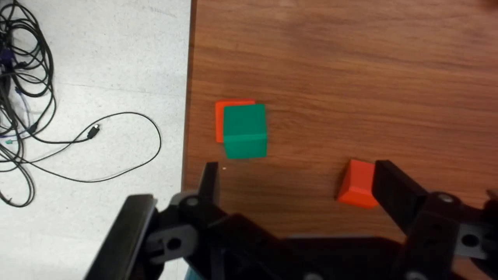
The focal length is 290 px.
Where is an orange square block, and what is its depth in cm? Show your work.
Position in the image: (355, 195)
Edges: (356, 205), (366, 162)
Span in pixels = √((366 - 356)² + (205 - 162)²) = 44 px
Actual span ≈ 3.7 cm
Depth = focal length × actual span / span in pixels = 290 × 3.7 / 44 = 24.4 cm
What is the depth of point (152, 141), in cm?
104.9
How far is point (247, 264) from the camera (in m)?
0.08
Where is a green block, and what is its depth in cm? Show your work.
Position in the image: (244, 119)
Edges: (223, 133), (266, 130)
Span in pixels = √((266 - 223)² + (133 - 130)²) = 43 px
Actual span ≈ 2.9 cm
Depth = focal length × actual span / span in pixels = 290 × 2.9 / 43 = 19.6 cm
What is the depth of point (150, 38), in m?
0.97
